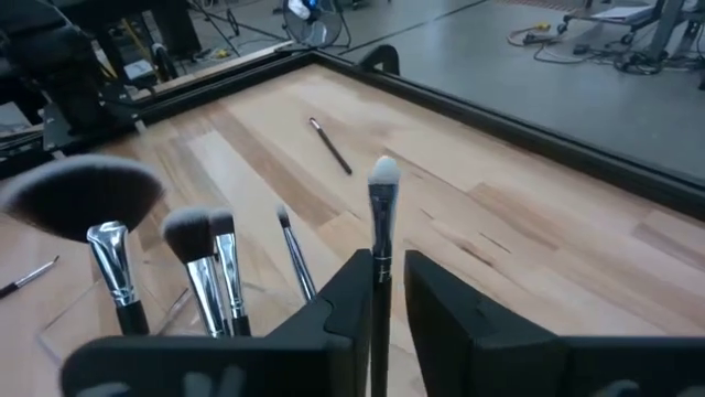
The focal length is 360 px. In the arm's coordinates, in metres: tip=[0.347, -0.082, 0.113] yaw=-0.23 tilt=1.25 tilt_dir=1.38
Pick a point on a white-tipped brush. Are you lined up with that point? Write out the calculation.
White-tipped brush: at (381, 221)
Spot straight below the gripper: (388, 261)
Gap right in the image ~ -0.001 m
Gap up in the image ~ 0.002 m
Image right, in the arm's axes = (cos(yaw), sin(yaw)) = (cos(-0.23), sin(-0.23)) = (0.974, -0.228)
Image up, in the arm's axes = (-sin(yaw), cos(yaw)) = (0.228, 0.974)
Move = gap right * image right + gap up * image up = -0.001 * (0.974, -0.228) + 0.002 * (0.228, 0.974) = (-0.001, 0.002) m
New position = tip + move = (0.347, -0.082) + (-0.001, 0.002) = (0.346, -0.080) m
Length of the move = sqrt((-0.001)**2 + 0.002**2) = 0.002 m
Lined up (within 0.02 m)? 0.002 < 0.02, so yes
